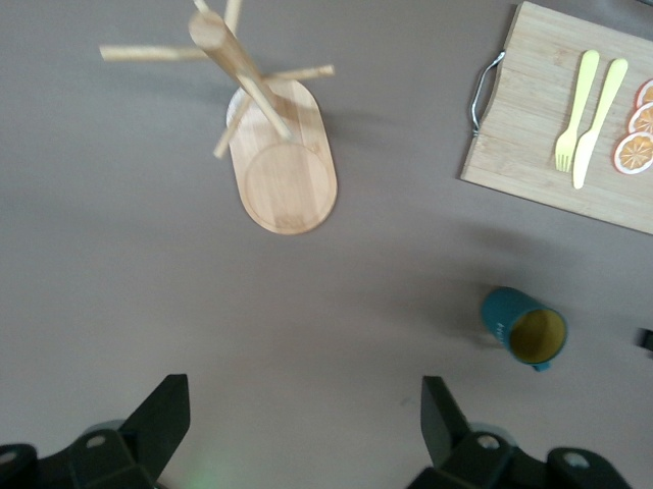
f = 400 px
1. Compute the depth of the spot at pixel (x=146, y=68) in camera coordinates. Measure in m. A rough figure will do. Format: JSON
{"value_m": 0.53}
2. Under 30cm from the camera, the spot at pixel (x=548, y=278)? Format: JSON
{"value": false}
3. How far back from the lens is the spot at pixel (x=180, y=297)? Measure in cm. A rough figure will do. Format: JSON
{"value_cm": 60}
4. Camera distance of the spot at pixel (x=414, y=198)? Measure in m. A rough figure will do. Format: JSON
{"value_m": 0.57}
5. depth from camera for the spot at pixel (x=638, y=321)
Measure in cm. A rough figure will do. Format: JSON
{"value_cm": 62}
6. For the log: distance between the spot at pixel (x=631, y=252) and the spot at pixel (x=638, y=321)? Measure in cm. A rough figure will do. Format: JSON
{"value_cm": 12}
